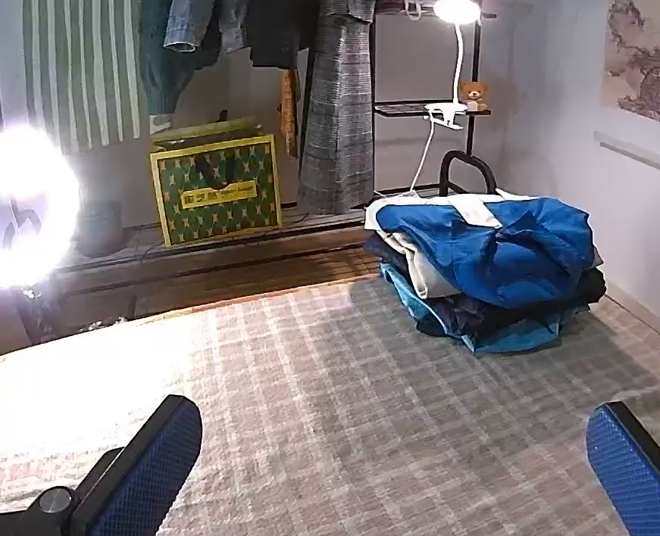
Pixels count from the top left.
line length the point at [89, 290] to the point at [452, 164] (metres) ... 1.3
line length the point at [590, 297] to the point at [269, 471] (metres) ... 0.5
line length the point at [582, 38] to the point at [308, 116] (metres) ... 1.0
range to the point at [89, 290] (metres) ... 1.2
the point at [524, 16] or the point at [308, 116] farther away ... point at [524, 16]
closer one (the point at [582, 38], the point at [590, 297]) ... point at [590, 297]
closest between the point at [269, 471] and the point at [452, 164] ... point at [269, 471]
